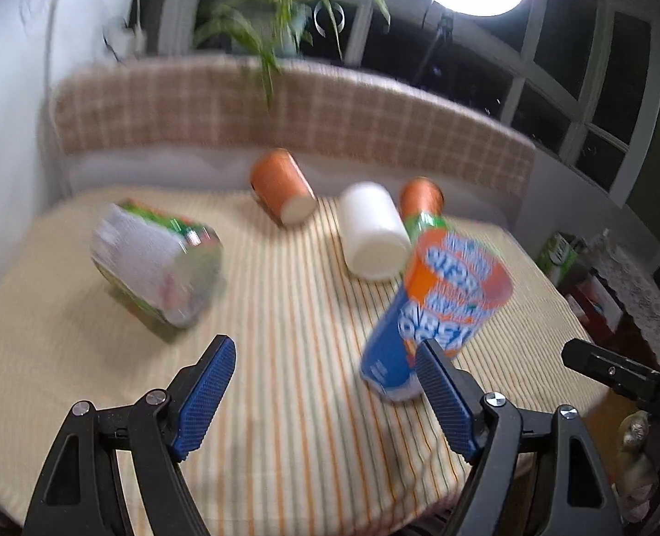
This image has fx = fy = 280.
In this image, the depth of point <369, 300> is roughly 286 millimetres.
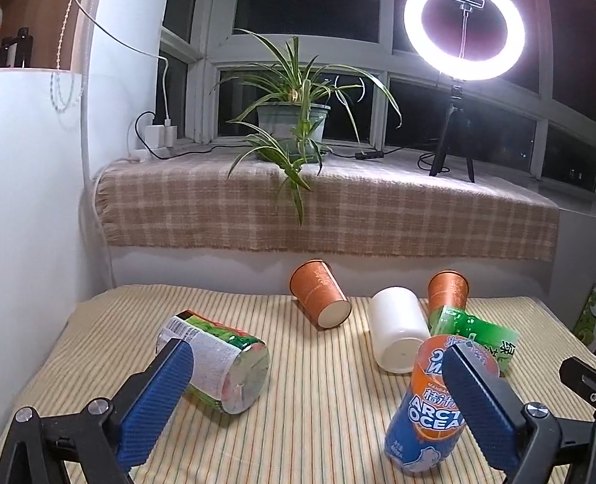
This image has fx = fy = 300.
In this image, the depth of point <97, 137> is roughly 462 millimetres.
